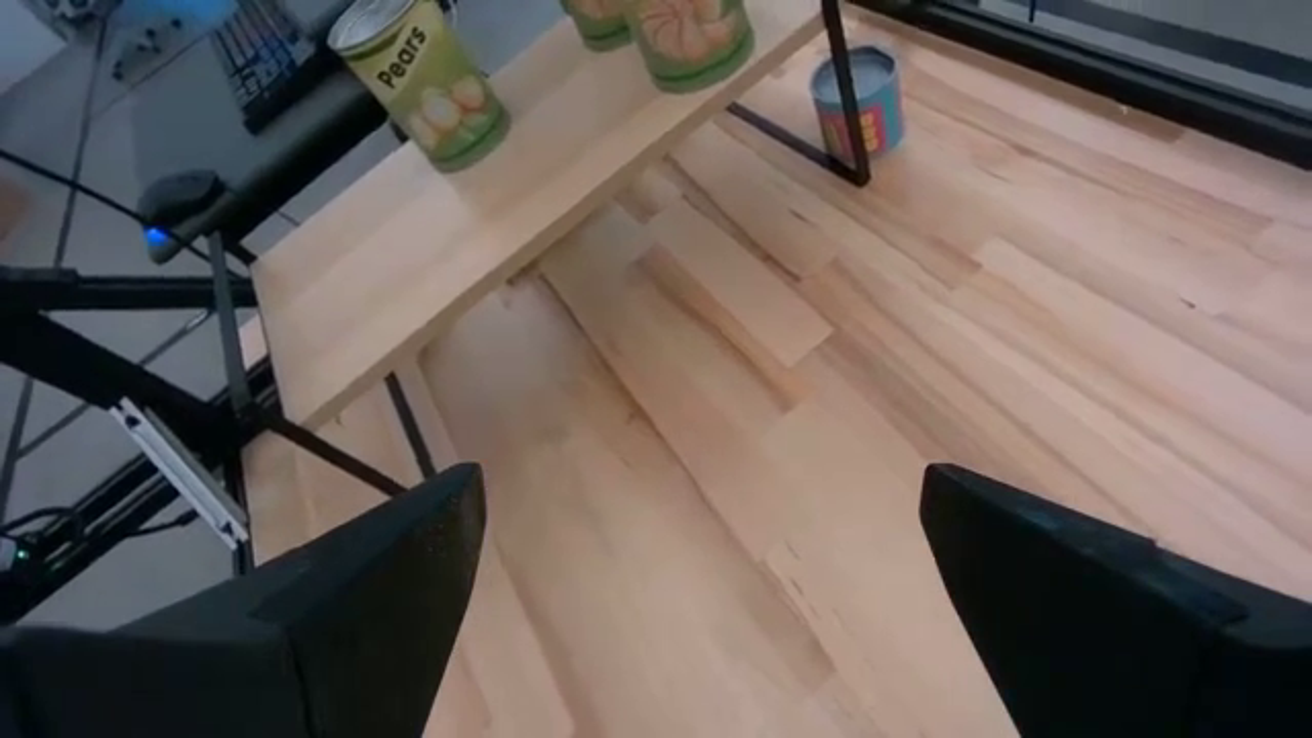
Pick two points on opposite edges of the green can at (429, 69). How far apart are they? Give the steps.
True size: about 6.1 cm
Opposite edges: (386, 107), (461, 43)
Size in the image = sqrt((461 - 386)^2 + (107 - 43)^2) = 99 px
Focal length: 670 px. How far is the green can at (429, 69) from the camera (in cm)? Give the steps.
Depth = focal length * true size / size in the image = 670 * 6.1 / 99 = 41.3 cm
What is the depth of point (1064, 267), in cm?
40.6
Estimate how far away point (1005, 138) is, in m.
0.475
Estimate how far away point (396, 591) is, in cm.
7.6
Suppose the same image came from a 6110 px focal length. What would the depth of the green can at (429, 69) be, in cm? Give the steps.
Depth = focal length * true size / size in the image = 6110 * 6.1 / 99 = 376.5 cm
